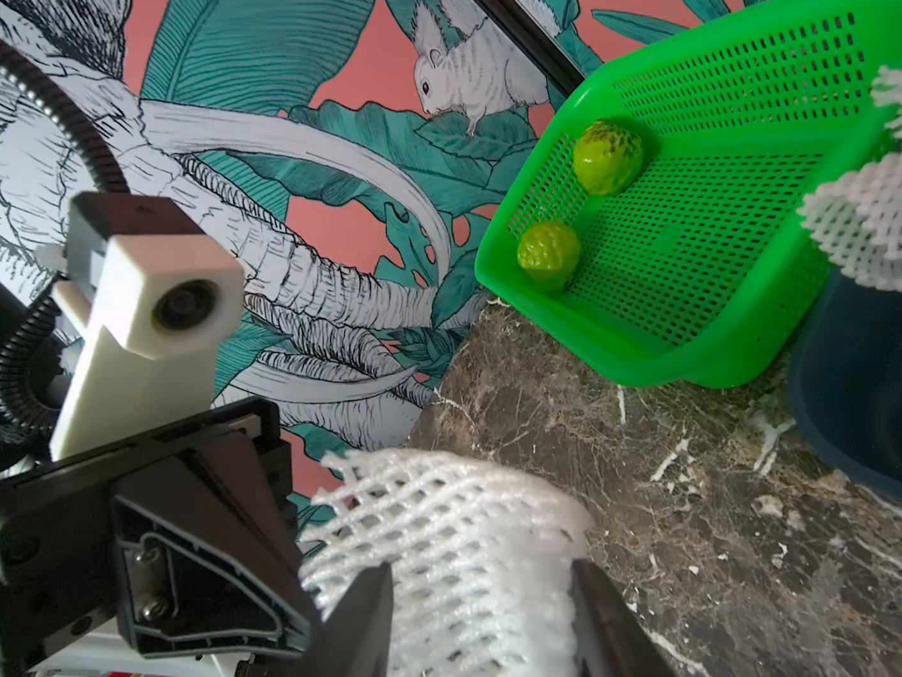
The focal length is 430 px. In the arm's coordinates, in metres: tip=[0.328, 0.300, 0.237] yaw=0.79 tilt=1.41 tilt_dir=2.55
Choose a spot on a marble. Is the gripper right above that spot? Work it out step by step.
Marble: pixel (802, 594)
Going straight down, the gripper lands at: (499, 590)
Gap right in the image ≈ 0.006 m
Gap up in the image ≈ 0.051 m
Image right, in the arm's axes = (cos(yaw), sin(yaw)) = (cos(0.79), sin(0.79)) = (0.704, 0.710)
Image up, in the arm's axes = (-sin(yaw), cos(yaw)) = (-0.710, 0.704)
Move = gap right · image right + gap up · image up = 0.006 · (0.704, 0.710) + 0.051 · (-0.710, 0.704) = (-0.032, 0.040) m
Goal = tip + move = (0.328, 0.300) + (-0.032, 0.040) = (0.296, 0.340) m
Length of the move = √((-0.032)² + 0.040²) = 0.051 m
Lined up (within 0.02 m)? 0.051 ≥ 0.02, so no
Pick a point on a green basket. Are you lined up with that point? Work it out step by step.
Green basket: pixel (692, 290)
Going straight down, the gripper lands at: (499, 590)
Gap right in the image ≈ 0.039 m
Gap up in the image ≈ 0.261 m
Image right, in the arm's axes = (cos(yaw), sin(yaw)) = (cos(0.79), sin(0.79)) = (0.704, 0.710)
Image up, in the arm's axes = (-sin(yaw), cos(yaw)) = (-0.710, 0.704)
Move = gap right · image right + gap up · image up = 0.039 · (0.704, 0.710) + 0.261 · (-0.710, 0.704) = (-0.158, 0.211) m
Goal = tip + move = (0.328, 0.300) + (-0.158, 0.211) = (0.170, 0.511) m
Length of the move = √((-0.158)² + 0.211²) = 0.264 m
Lined up (within 0.02 m)? 0.264 ≥ 0.02, so no
